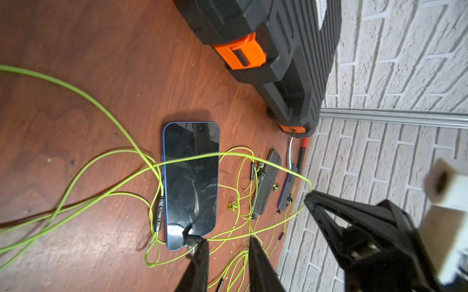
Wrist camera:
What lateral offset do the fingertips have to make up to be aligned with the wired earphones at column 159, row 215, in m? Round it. 0.08 m left.
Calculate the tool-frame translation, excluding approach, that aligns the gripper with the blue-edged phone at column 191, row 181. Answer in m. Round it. 0.05 m left, 0.03 m down.
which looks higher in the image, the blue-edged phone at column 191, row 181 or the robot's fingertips The blue-edged phone at column 191, row 181.
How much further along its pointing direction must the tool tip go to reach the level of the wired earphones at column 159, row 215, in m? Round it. Approx. 0.07 m.
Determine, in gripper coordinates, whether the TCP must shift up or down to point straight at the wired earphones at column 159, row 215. Down.
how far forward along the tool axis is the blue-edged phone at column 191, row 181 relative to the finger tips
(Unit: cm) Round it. Approx. 10 cm.
